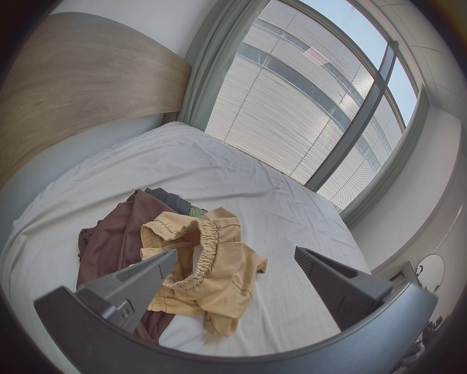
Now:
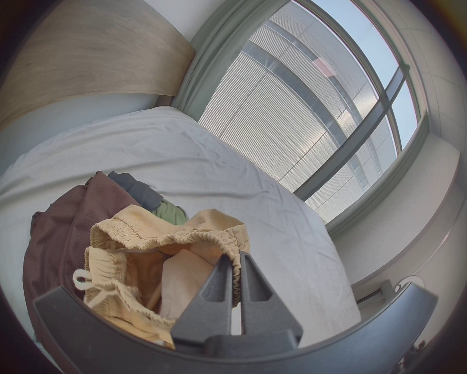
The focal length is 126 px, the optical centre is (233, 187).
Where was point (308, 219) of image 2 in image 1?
[321, 209]
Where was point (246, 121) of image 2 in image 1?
[249, 124]
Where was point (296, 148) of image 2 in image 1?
[303, 140]
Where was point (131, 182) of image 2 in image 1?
[164, 194]
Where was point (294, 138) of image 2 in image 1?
[297, 133]
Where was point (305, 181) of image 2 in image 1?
[315, 171]
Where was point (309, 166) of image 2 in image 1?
[318, 156]
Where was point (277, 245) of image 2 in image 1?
[291, 234]
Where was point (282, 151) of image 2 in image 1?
[288, 147]
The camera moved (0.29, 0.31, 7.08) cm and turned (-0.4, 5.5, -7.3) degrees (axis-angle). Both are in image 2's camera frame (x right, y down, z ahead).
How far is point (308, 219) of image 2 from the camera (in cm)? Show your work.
In image 1: (321, 209)
Lens distortion: too large to triangulate
Depth ~ 99.1 cm
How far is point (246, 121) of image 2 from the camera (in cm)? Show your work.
In image 1: (249, 124)
Lens distortion: too large to triangulate
Depth ~ 102.5 cm
